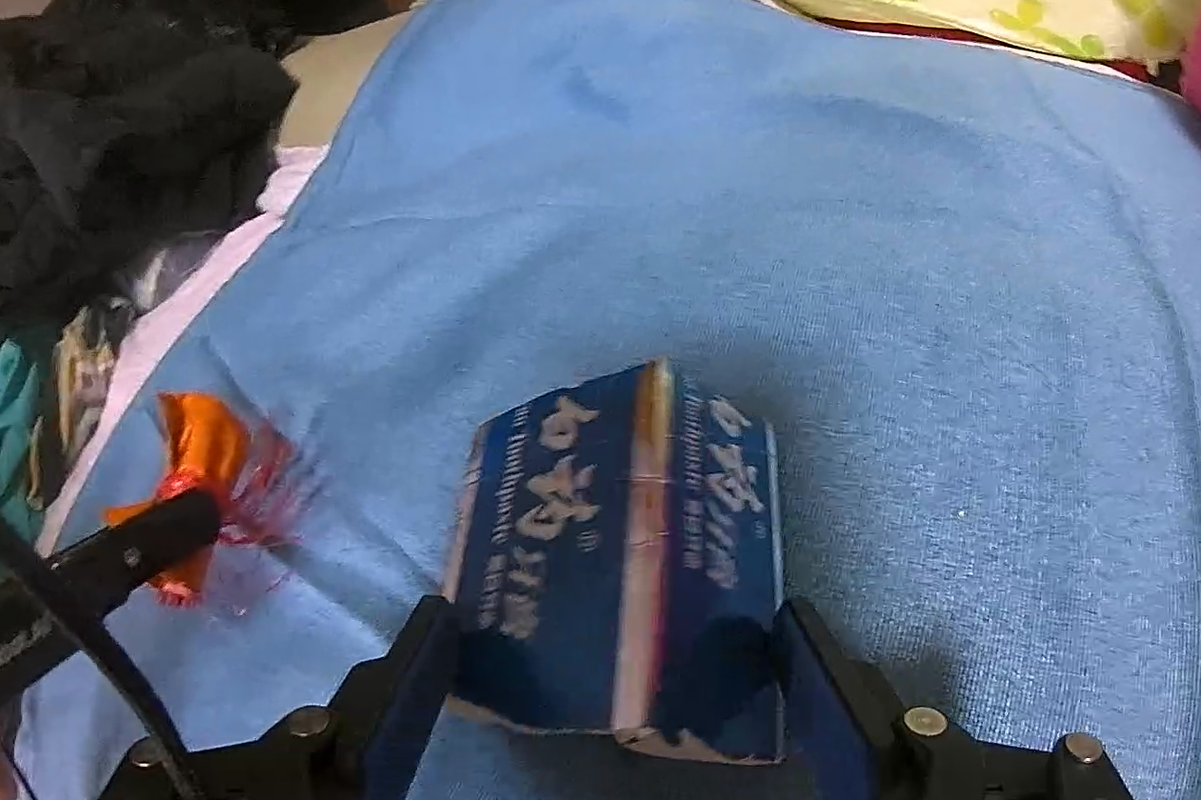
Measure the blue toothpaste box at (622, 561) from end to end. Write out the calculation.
Physical size: about 7.8 cm
Endpoints: (448, 563), (780, 560)
Apparent size = sqrt((780 - 448)^2 + (563 - 560)^2) = 332 px
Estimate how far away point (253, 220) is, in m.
0.44
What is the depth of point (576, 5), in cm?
33.6
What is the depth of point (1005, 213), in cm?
18.1
